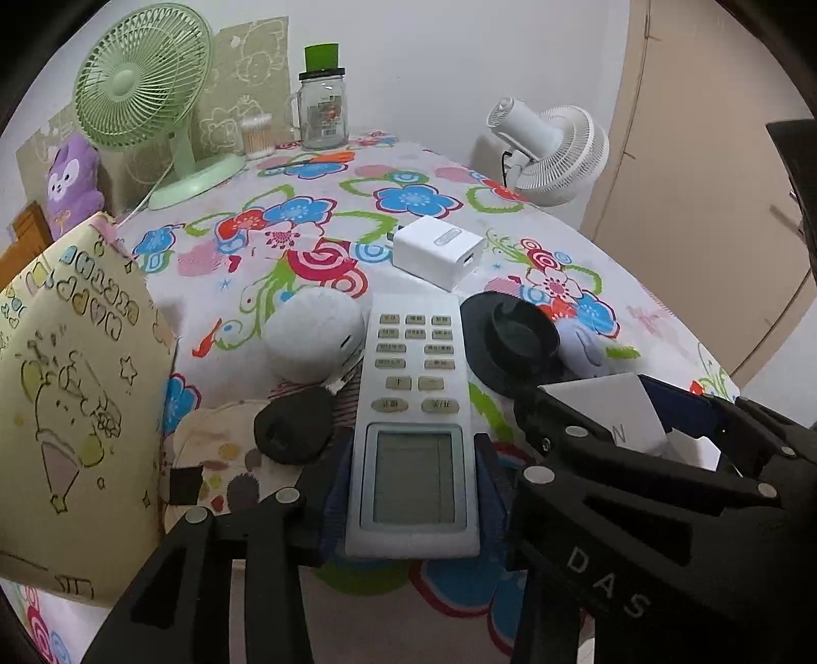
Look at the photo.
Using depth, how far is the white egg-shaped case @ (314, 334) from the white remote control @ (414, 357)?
4.7 cm
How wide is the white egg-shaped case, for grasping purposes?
5.3 cm
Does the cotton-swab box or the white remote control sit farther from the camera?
The cotton-swab box
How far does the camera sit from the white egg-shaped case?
13.8 cm
